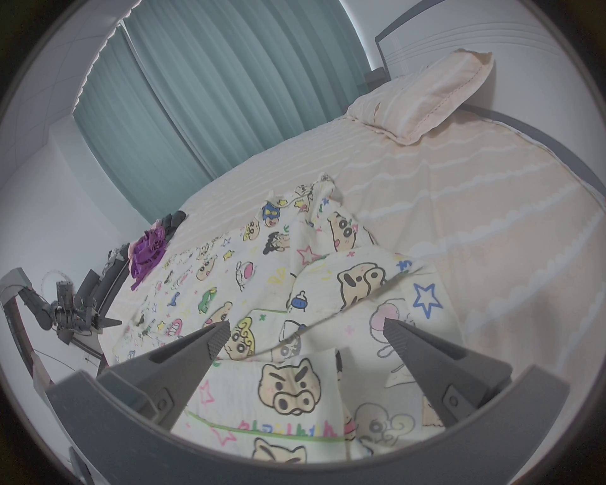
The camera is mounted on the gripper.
Find the depth of point x=313, y=118. Use cm.

118.0 cm

Camera-to-point x=222, y=189 range? Use cm.

76.2 cm

Does point x=403, y=120 lie farther from the camera than point x=348, y=227? Write 1 for yes and 0 for no.

1

How far is point x=242, y=143 from where the picture was taken? Use cm.

131.3 cm

